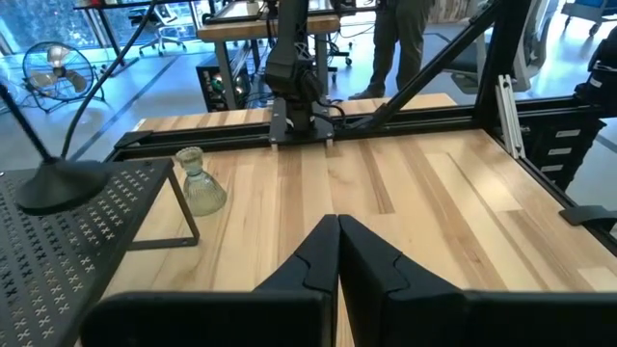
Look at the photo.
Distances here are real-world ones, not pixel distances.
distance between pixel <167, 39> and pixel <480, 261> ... 197.5 in
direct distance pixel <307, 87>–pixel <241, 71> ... 78.1 in
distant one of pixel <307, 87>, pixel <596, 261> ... pixel <307, 87>
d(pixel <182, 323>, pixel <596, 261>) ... 19.5 in
